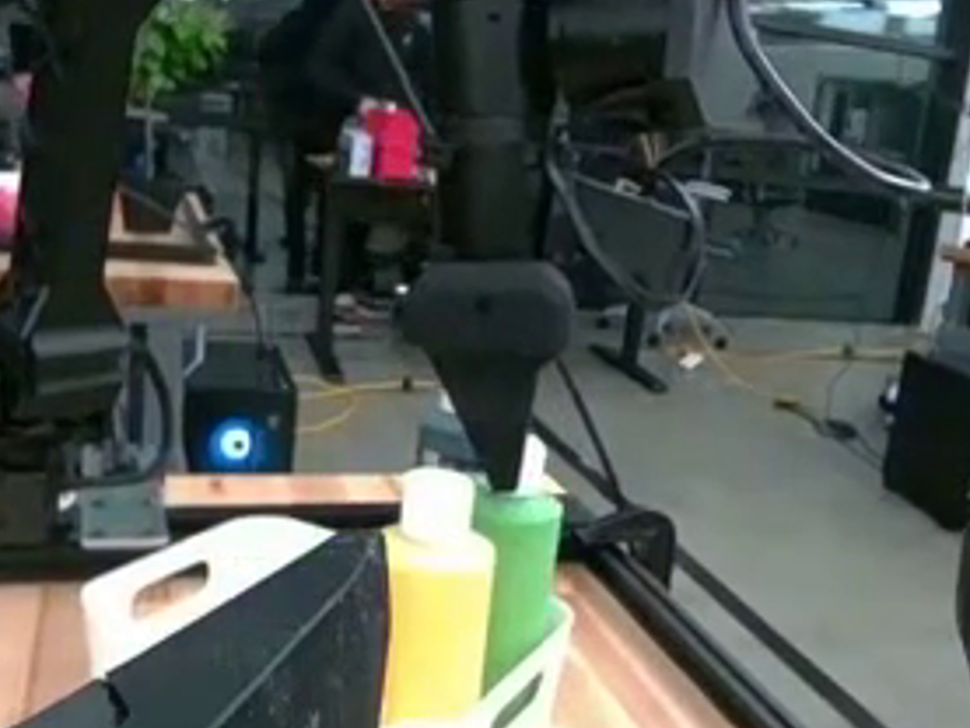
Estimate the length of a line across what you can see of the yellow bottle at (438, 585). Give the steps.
Actual size ≈ 9.5 cm
Edge pixels: (436, 716), (441, 471)
Size in pixels = √((441 - 436)² + (716 - 471)²) = 245 px
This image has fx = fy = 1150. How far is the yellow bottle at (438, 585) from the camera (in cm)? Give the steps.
Depth = focal length · actual size / size in pixels = 1150 · 9.5 / 245 = 44.6 cm
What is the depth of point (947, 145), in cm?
569.0
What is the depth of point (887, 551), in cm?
347.8
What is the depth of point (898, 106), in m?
5.632
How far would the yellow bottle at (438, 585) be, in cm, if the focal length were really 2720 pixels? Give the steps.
Depth = focal length · actual size / size in pixels = 2720 · 9.5 / 245 = 105.5 cm
